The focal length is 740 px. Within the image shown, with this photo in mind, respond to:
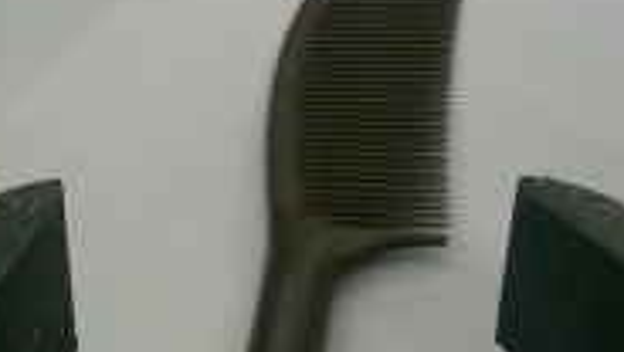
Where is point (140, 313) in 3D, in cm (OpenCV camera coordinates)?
(-4.7, 3.8, 19.7)

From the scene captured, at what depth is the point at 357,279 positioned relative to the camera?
190mm

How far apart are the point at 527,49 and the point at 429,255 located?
0.070 metres

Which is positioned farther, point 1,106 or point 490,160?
point 1,106

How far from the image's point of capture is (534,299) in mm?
102

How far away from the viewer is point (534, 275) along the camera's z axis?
0.336ft

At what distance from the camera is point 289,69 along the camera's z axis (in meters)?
0.224

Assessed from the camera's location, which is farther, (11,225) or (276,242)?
(276,242)

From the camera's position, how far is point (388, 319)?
0.182 m

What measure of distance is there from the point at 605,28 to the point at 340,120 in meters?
0.077

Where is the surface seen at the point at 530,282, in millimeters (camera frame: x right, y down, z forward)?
(29, 15, 103)

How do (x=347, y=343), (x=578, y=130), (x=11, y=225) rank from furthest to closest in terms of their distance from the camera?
(x=578, y=130) → (x=347, y=343) → (x=11, y=225)

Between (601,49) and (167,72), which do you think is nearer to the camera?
(601,49)

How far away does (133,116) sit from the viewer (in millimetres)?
237

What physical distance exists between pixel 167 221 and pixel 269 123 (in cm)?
4.1

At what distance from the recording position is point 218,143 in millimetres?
223

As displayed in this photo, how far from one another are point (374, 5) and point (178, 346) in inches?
4.81

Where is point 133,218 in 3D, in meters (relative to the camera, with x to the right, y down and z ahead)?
(-0.053, 0.013, 0.214)

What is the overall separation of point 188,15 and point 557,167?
13.3 cm

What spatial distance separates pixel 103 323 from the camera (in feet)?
0.647

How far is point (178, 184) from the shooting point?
0.714 ft

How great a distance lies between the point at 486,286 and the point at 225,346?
0.067m

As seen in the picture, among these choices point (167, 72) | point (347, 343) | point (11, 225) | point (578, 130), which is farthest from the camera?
point (167, 72)
